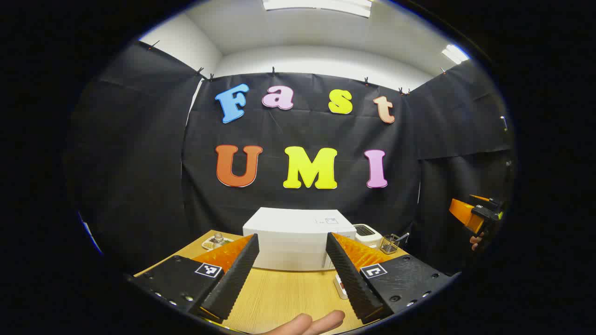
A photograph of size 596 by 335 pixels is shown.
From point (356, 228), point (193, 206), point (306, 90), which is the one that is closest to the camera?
point (356, 228)

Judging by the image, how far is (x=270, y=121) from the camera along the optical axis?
3.079ft

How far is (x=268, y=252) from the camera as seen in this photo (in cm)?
44.2

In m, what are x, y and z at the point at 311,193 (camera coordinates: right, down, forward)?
(0.097, 0.175, 0.913)

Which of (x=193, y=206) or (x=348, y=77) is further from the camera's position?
(x=348, y=77)

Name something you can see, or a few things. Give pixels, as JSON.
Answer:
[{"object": "counter", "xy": [284, 298]}]

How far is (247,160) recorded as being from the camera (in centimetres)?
89.4

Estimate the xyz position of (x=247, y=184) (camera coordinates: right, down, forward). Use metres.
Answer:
(-0.300, 0.103, 0.875)

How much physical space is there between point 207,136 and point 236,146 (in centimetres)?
23.4

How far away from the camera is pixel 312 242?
443 millimetres

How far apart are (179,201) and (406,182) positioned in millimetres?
1581

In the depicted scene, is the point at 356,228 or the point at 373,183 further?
the point at 373,183

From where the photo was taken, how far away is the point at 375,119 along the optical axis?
93.7cm

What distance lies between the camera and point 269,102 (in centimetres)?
94.7

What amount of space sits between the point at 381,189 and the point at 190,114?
1.48 meters

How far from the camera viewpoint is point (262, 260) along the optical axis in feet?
1.46

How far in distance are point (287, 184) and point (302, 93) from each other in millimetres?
751

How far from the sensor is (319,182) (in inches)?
36.22
